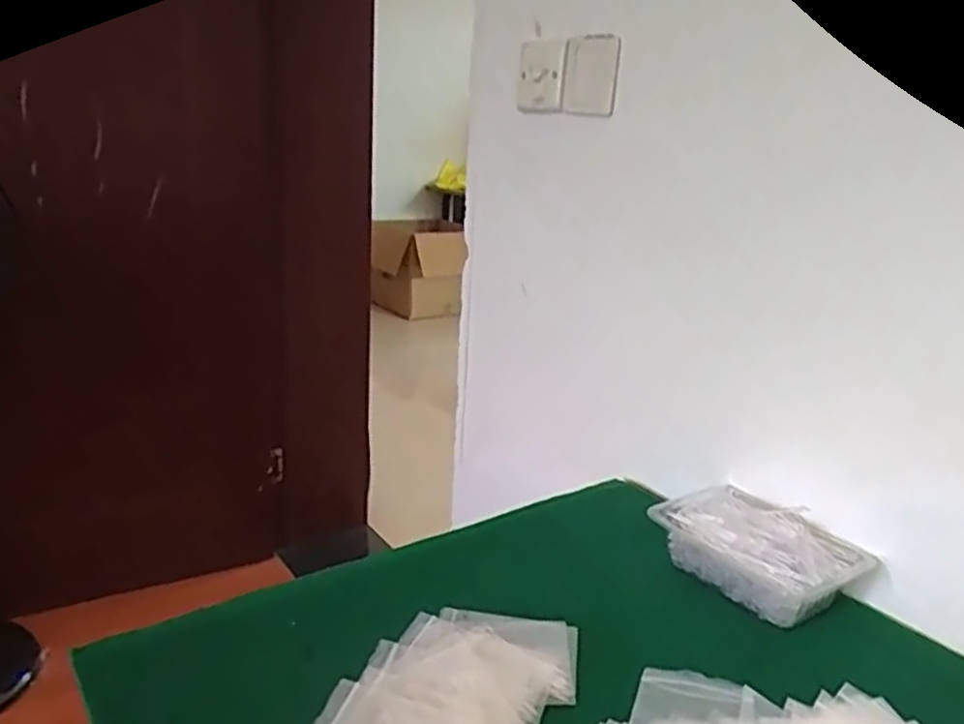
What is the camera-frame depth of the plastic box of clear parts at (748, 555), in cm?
73.6
